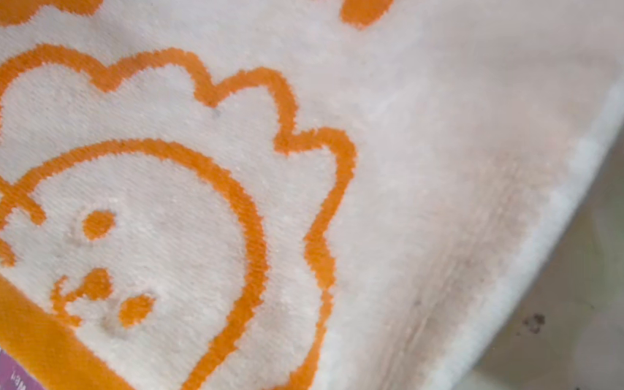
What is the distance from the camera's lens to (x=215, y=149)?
0.16 m

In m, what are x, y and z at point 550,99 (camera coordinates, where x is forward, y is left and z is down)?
(0.125, -0.059, -0.021)

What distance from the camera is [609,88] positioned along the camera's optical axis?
12.2cm

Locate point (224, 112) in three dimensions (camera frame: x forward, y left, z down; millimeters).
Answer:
(160, 28, -23)

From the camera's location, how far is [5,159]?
166 millimetres

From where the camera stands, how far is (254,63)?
164mm

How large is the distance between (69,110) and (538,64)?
145 millimetres

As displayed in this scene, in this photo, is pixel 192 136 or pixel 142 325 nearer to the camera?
pixel 142 325

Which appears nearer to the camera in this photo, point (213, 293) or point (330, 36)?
point (213, 293)

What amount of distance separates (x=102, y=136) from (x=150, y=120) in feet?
0.05

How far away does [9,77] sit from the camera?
180mm

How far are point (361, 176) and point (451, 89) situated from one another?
32 mm

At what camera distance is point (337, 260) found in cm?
12.9

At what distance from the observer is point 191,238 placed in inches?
5.66

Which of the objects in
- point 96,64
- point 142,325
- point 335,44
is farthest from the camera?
point 96,64

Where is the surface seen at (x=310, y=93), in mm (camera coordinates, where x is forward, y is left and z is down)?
(153, 1, -27)

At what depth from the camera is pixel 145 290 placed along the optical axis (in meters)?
0.14

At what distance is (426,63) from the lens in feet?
0.46

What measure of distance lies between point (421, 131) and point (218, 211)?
61 millimetres

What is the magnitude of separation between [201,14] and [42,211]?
8.0 centimetres

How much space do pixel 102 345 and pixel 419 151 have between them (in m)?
0.10

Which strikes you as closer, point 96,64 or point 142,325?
point 142,325

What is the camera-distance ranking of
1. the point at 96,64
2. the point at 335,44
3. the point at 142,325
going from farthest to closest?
the point at 96,64, the point at 335,44, the point at 142,325
